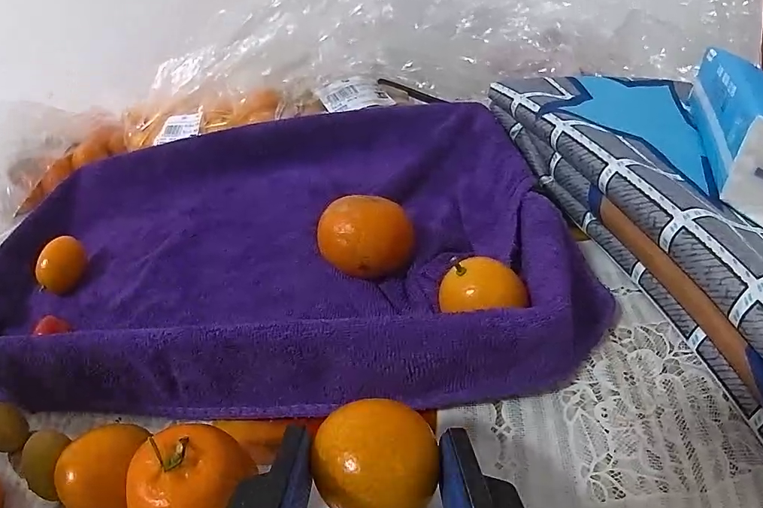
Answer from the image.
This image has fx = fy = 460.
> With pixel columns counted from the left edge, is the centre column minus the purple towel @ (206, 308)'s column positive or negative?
positive
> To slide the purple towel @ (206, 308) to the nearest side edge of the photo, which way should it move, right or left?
left
